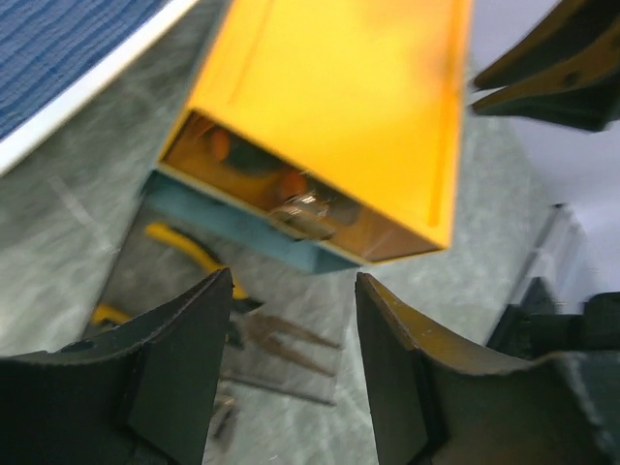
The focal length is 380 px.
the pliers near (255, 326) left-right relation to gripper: Left
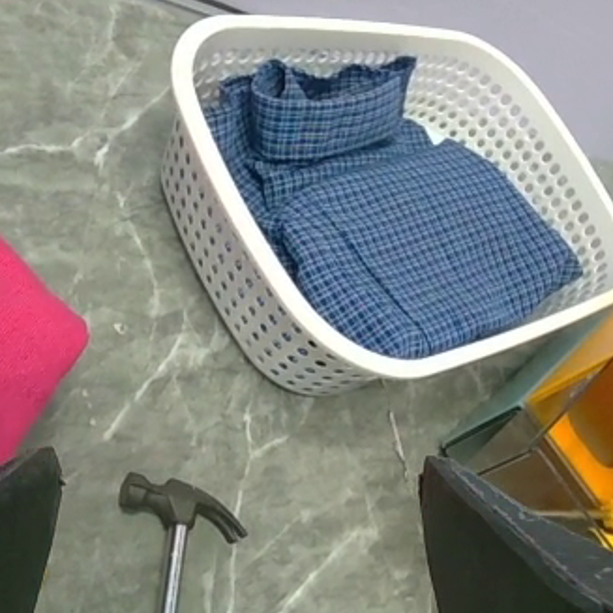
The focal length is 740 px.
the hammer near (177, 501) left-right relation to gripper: Left
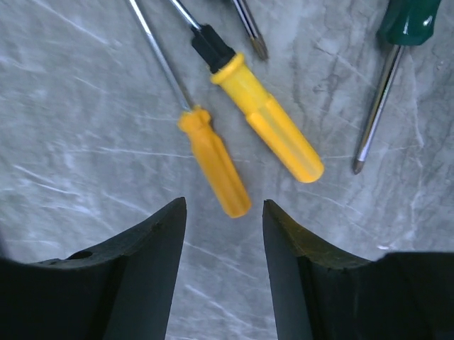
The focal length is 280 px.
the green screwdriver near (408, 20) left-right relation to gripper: Right
